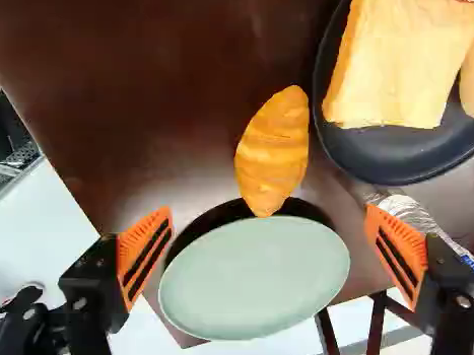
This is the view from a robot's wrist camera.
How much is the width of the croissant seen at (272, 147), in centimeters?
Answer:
Somewhere near 6.4 centimeters.
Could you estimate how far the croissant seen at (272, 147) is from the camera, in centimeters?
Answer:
About 20.9 centimeters.
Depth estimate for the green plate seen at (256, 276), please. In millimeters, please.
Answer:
Roughly 337 millimeters.
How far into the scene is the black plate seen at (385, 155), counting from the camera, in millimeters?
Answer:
Around 279 millimeters.
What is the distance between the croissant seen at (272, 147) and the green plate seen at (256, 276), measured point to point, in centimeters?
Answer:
Looks like 22.0 centimeters.
